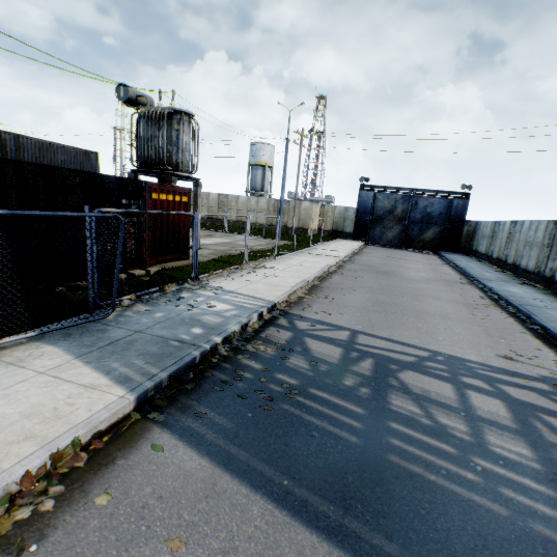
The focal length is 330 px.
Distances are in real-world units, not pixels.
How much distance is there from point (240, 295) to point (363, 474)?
673 centimetres

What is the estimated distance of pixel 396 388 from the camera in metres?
5.47

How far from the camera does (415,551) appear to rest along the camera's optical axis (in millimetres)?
2723

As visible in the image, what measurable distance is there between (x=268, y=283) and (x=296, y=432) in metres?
7.61

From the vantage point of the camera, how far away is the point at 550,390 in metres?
5.85

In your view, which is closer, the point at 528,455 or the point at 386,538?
the point at 386,538

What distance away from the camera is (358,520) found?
2.98 metres

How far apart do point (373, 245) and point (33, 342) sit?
33863mm

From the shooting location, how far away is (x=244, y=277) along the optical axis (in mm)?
12202

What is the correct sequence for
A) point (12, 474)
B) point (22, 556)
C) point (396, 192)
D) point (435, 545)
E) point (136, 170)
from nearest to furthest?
point (22, 556) < point (435, 545) < point (12, 474) < point (136, 170) < point (396, 192)

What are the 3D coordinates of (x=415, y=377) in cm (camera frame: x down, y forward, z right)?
(182, 595, 253)

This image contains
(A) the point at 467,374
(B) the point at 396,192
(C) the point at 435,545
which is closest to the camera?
(C) the point at 435,545

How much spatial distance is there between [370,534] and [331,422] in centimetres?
160

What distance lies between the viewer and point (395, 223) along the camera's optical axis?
3586cm

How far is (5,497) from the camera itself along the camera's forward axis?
115 inches

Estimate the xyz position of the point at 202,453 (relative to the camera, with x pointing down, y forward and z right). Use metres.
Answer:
(1.97, 3.68, -0.84)

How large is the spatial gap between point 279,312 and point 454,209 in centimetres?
3159

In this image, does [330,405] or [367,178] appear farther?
[367,178]

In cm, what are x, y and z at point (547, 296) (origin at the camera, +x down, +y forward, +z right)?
(79, 1430, 1204)

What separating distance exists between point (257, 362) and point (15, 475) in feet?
11.8

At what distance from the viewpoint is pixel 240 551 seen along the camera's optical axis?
2642mm

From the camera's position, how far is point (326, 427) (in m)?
4.29
